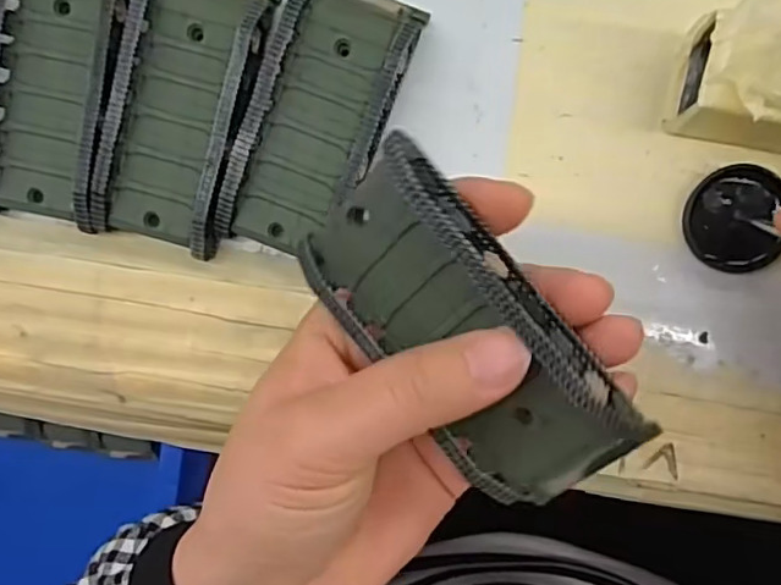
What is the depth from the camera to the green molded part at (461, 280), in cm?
18.0
